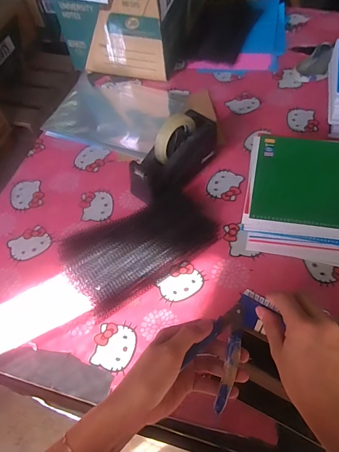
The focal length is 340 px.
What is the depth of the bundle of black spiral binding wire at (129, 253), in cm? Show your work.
Edges: (75, 284), (199, 204)
True size ≈ 28.3 cm
Size in pixels = √((199 − 75)² + (284 − 204)²) = 148 px
Depth = focal length × true size / size in pixels = 340 × 28.3 / 148 = 65.0 cm
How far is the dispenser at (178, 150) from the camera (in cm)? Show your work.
Edges: (135, 197), (215, 122)
True size ≈ 22.3 cm
Size in pixels = √((215 − 135)² + (197 − 122)²) = 110 px
Depth = focal length × true size / size in pixels = 340 × 22.3 / 110 = 68.9 cm
